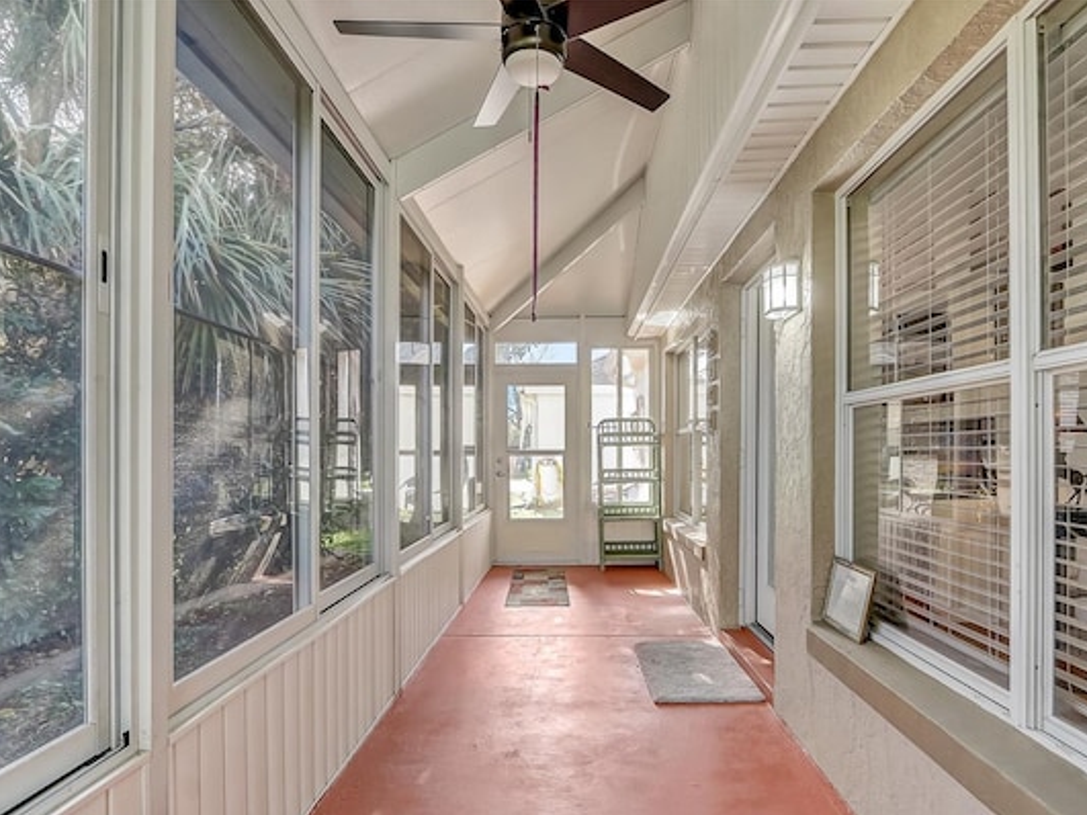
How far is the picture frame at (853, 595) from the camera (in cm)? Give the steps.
Edge pixels: (855, 563), (842, 635)
Real size ≈ 26.6 cm
Apparent size = sqrt((855 - 842)^2 + (635 - 563)^2) = 73 px
Focal length ≈ 690 px
Depth = focal length * real size / apparent size = 690 * 26.6 / 73 = 251.4 cm
